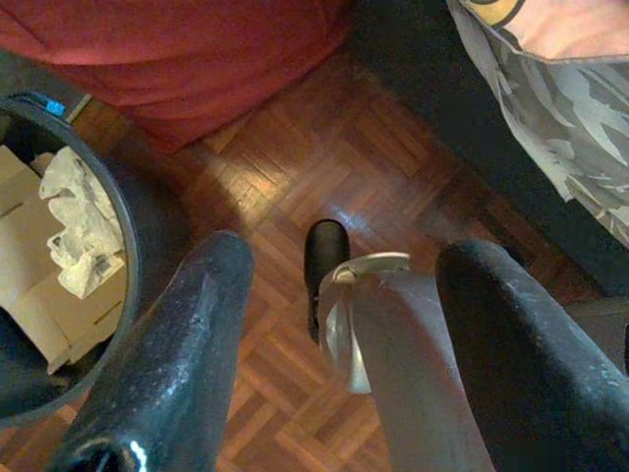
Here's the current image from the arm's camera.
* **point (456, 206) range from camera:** 63.4 cm
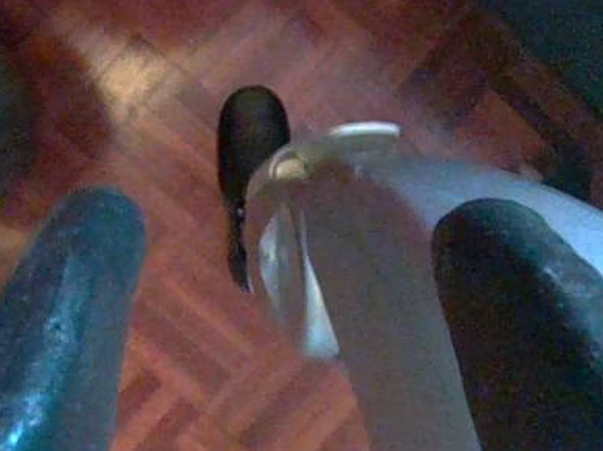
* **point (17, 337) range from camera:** 6.1 cm
